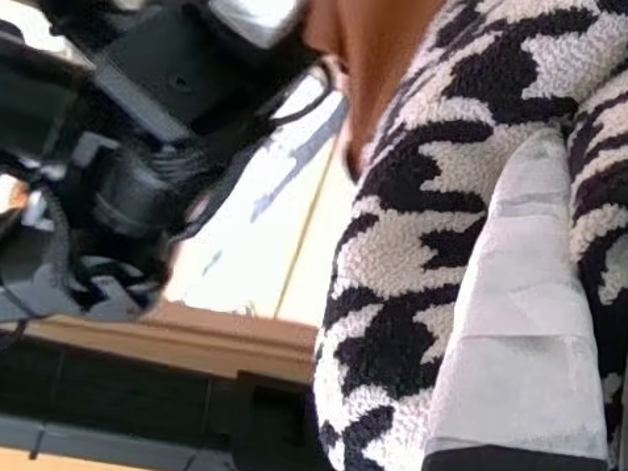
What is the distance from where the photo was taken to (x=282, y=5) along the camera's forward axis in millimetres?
338

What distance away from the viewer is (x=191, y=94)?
362 millimetres

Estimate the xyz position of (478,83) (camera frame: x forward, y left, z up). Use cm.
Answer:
(15.3, -3.0, 2.8)

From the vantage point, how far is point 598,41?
0.459ft

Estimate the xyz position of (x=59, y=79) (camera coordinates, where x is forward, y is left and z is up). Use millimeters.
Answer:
(418, 111, 71)

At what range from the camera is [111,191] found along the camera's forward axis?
1.467 ft

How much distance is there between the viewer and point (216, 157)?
0.406 metres

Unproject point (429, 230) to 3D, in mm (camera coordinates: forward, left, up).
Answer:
(155, -22, 1)

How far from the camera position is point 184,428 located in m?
0.576

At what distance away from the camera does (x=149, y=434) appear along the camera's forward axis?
22.25 inches

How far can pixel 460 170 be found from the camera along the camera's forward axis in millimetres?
155

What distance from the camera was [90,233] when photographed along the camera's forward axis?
467 millimetres
